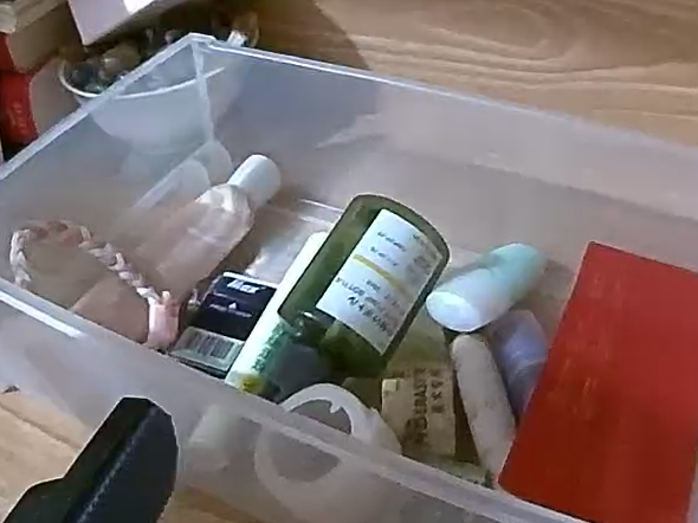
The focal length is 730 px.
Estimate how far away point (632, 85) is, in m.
0.36
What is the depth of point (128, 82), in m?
0.28
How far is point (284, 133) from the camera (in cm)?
32.3
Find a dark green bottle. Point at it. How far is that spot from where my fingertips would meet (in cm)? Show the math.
Where the fingertips would meet: pixel (441, 418), depth ≈ 12.9 cm
Dark green bottle: pixel (381, 256), depth ≈ 23.9 cm
Ahead = object depth - fingertip depth = 23.9 - 12.9 = 11.0 cm
Right of the fingertips ≈ -1.9 cm
Down from the fingertips ≈ -2.4 cm
Straight-line distance = √(ahead² + right² + down²) = √(11.0² + (-1.9)² + (-2.4)²) = 11.4 cm
